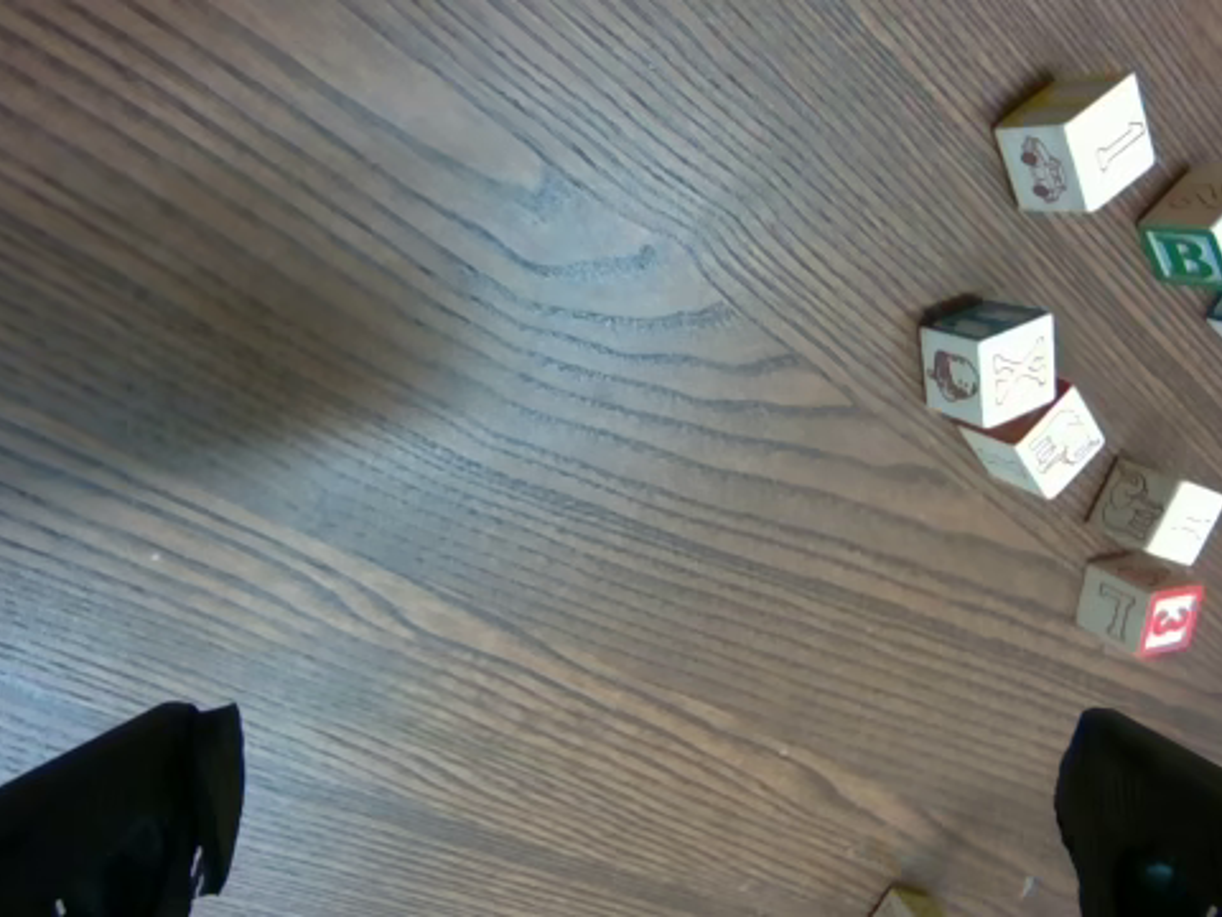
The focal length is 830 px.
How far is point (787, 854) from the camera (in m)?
0.348
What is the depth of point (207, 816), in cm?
9.7
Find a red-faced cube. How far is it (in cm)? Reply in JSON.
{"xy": [1139, 594], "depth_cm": 33.4}
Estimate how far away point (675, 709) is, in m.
0.302
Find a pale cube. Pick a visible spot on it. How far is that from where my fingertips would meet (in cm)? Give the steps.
Where the fingertips would meet: at (611, 753), depth: about 9.5 cm
Pale cube: at (1070, 138), depth: about 24.8 cm
Forward = object depth - fingertip depth = 24.8 - 9.5 = 15.3 cm
Right of the fingertips: about 13.7 cm
Down from the fingertips: about -13.1 cm
Straight-line distance = sqrt(forward^2 + right^2 + down^2) = sqrt(15.3^2 + 13.7^2 + (-13.1)^2) = 24.4 cm
